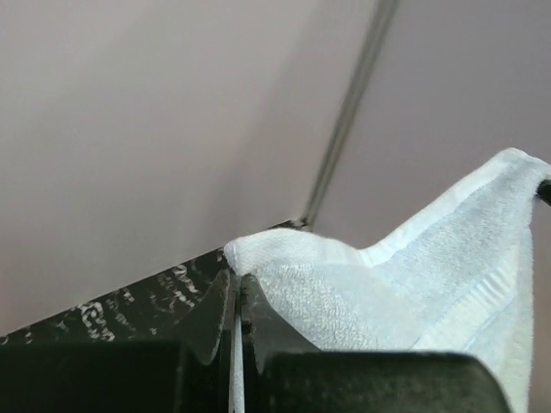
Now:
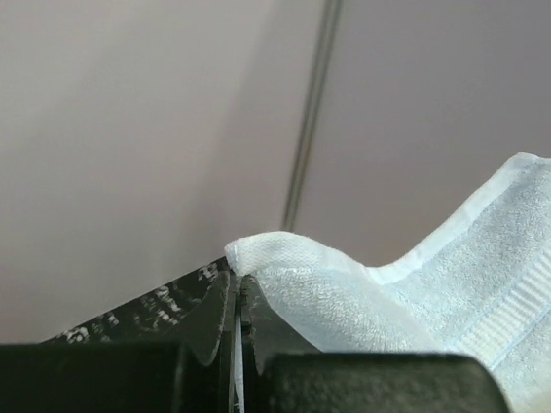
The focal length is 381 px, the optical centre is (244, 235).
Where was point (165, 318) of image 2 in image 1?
[182, 299]
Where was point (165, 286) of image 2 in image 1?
[183, 265]
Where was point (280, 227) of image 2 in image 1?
[303, 211]
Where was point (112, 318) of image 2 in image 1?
[127, 294]
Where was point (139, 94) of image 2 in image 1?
[179, 64]
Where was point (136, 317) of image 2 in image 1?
[152, 295]
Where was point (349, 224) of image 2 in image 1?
[378, 217]
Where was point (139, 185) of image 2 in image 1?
[168, 162]
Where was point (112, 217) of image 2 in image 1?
[137, 193]
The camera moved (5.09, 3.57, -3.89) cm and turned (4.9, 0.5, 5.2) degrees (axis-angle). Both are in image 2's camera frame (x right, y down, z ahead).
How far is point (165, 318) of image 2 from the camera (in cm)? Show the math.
Match in image 1: (182, 299)
Lens distortion: small
With the camera's turn undone = (182, 299) rotated by (-4.9, -0.5, -5.2) degrees = (185, 339)
Parallax in y = 339 - 318 = 21 px
Pixels from centre = 339 - 235 = 104 px
Depth = (focal length * move down - pixels from centre * move ahead) / parallax = (381 * 3.57 - 104 * (-3.89)) / 21 = (1360.17 - (-404.56)) / 21 = 1764.73 / 21 = 84.0 cm
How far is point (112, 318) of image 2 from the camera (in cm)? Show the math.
Match in image 1: (127, 294)
Lens distortion: small
With the camera's turn undone = (127, 294) rotated by (-4.9, -0.5, -5.2) degrees = (129, 339)
Parallax in y = 339 - 318 = 21 px
Pixels from centre = 339 - 235 = 104 px
Depth = (focal length * move down - pixels from centre * move ahead) / parallax = (381 * 3.57 - 104 * (-3.89)) / 21 = (1360.17 - (-404.56)) / 21 = 1764.73 / 21 = 84.0 cm
